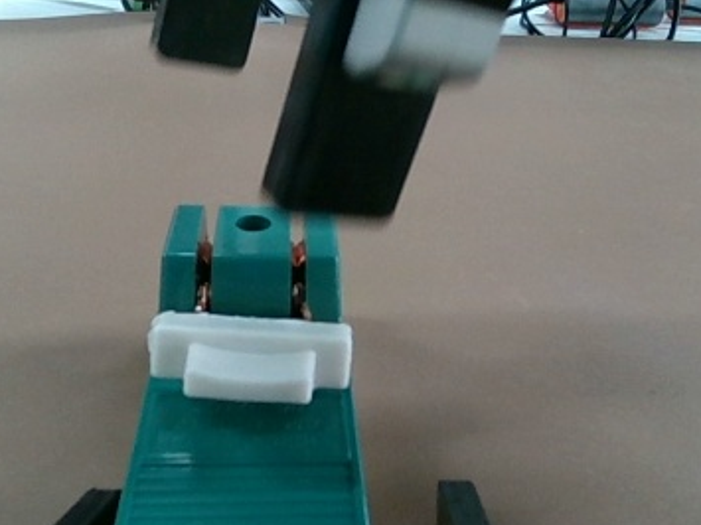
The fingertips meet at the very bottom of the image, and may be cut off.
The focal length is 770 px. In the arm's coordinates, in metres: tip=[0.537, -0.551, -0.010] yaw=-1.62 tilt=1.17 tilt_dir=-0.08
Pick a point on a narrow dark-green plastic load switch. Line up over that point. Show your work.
Narrow dark-green plastic load switch: pixel (239, 488)
Where the gripper would land: (281, 516)
Offset right in the image ≈ -0.007 m
Offset up in the image ≈ -0.022 m (measured in the arm's xy plane; from this camera angle, the point appears above the landing spot)
Image right, in the arm's axes = (cos(yaw), sin(yaw)) = (cos(-1.62), sin(-1.62)) = (-0.049, -0.999)
Image up, in the arm's axes = (-sin(yaw), cos(yaw)) = (0.999, -0.049)
Move = offset right · image right + offset up · image up = -0.007 · (-0.049, -0.999) + (-0.022) · (0.999, -0.049) = (-0.022, 0.008) m
Goal = tip + move = (0.537, -0.551) + (-0.022, 0.008) = (0.515, -0.543) m
Length of the move = √((-0.022)² + 0.008²) = 0.023 m
Lined up before the move (within 0.02 m)? 0.023 ≥ 0.02, so no
